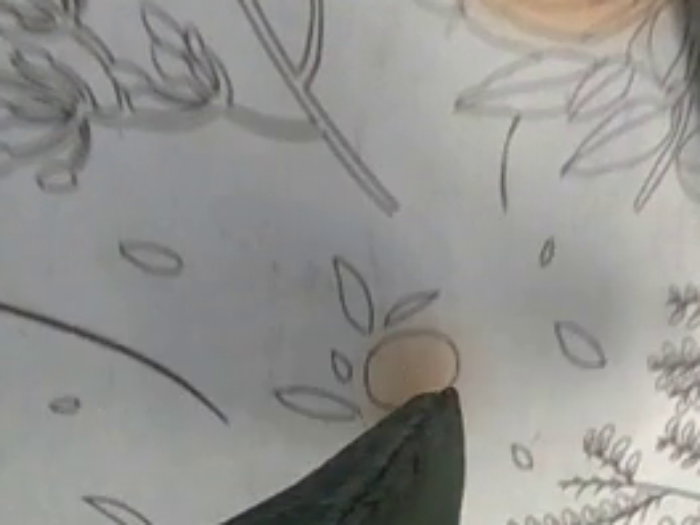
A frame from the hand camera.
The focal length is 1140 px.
How far does the camera sit from the point at 526,3 (cm)? Just the number.
14.4
The point at 592,396 — depth (cm)? Just the number.
16.0
what depth is the point at 597,144 at
(Unit: cm) Just the number.
15.1
